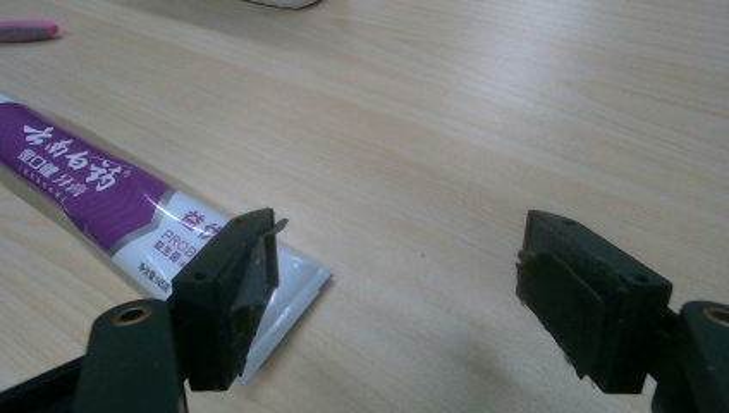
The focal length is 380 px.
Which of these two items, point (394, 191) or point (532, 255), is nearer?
point (532, 255)

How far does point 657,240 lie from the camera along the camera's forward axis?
5.76 inches

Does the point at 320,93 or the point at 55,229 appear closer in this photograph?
the point at 55,229

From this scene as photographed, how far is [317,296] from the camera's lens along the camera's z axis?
0.466 ft

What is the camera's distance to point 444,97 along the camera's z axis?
199mm

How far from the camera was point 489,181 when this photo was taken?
0.17 metres

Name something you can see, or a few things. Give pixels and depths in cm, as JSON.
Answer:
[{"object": "purple-and-white toothpaste tube", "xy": [104, 195], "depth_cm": 14.6}]

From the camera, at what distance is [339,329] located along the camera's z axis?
13.5 cm

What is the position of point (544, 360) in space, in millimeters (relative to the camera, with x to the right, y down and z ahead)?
(61, 52, 125)

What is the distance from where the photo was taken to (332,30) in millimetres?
241

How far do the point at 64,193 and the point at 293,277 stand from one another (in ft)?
0.33

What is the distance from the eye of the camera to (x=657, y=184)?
16.1 cm

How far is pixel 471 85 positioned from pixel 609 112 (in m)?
0.07

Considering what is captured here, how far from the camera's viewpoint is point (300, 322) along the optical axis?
5.39 inches

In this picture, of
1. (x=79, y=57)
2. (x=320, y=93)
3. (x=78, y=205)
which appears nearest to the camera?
(x=78, y=205)

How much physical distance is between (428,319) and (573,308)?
0.07 metres

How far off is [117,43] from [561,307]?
30.1 cm

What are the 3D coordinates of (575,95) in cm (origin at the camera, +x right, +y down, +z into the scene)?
(11.0, -5.8, 19.4)
